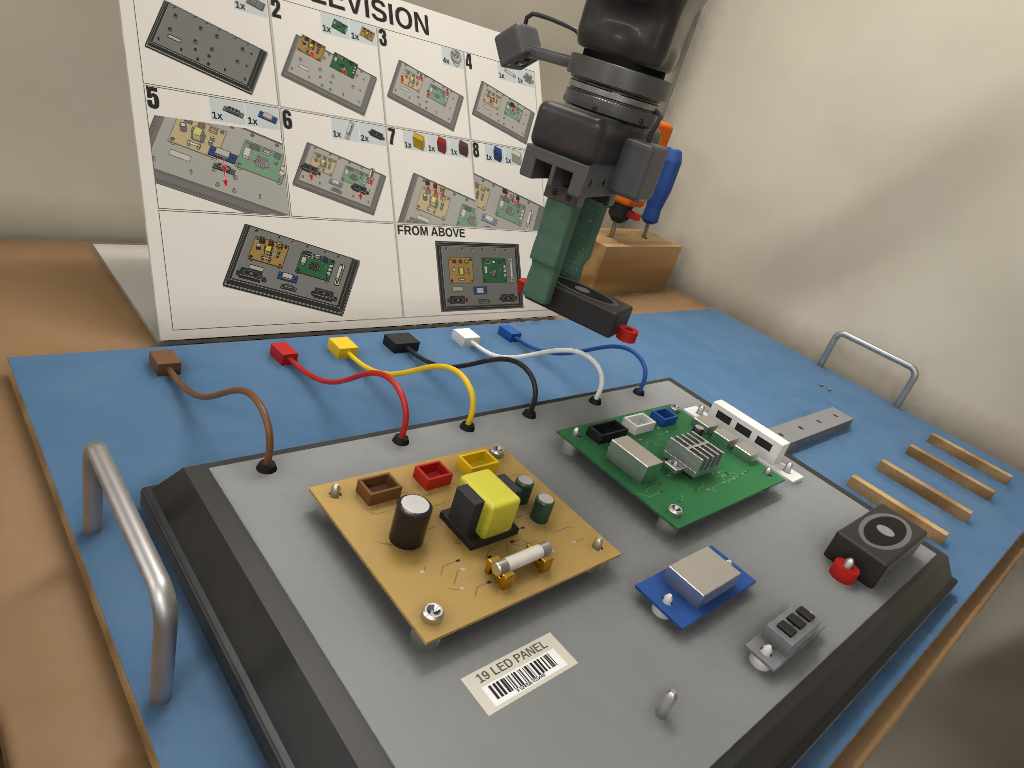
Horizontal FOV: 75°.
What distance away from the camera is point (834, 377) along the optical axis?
2.720 ft

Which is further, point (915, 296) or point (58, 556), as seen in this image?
point (915, 296)

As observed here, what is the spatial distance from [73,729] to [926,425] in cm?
82.4

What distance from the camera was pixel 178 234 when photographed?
1.616 ft

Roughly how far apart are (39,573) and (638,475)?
304 millimetres

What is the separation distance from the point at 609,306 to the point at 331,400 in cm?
20.6

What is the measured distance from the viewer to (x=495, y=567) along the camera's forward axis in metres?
0.290

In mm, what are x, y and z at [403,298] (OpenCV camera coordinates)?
(-101, -80, 626)

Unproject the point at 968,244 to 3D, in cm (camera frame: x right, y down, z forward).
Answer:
(52.0, -15.9, 76.4)

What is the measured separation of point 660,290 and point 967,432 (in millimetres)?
430

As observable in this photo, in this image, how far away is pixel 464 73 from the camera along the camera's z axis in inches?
26.54

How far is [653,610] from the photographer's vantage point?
1.057ft

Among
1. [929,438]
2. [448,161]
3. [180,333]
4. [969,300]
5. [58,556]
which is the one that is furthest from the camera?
[969,300]

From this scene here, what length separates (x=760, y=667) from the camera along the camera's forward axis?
1.009 ft

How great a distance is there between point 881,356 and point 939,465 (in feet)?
0.752

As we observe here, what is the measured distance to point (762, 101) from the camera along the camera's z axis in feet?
3.010

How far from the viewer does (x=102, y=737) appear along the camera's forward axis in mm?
245

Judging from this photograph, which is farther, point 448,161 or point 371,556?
point 448,161

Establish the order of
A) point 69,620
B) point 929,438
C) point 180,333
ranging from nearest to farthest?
point 69,620
point 180,333
point 929,438

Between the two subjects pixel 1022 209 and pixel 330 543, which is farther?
pixel 1022 209

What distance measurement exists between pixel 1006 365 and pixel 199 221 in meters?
0.832

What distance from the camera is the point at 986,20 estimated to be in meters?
0.729

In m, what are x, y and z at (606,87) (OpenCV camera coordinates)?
(0.059, -0.185, 0.418)
